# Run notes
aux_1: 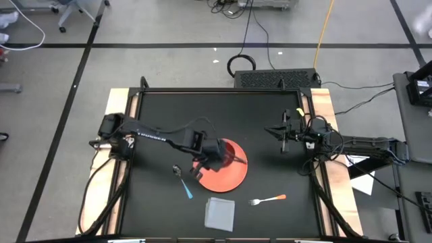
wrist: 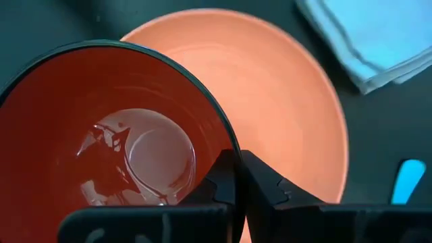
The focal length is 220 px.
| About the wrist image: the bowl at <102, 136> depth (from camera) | 13.1 cm |
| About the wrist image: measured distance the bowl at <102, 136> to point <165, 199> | 5.4 cm |
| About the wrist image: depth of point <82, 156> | 12.9 cm |
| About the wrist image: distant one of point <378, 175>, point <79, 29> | point <79, 29> |
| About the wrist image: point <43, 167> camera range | 11.8 cm |
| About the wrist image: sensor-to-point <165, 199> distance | 13.2 cm |
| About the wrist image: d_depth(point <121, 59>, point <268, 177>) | 2.9 cm |
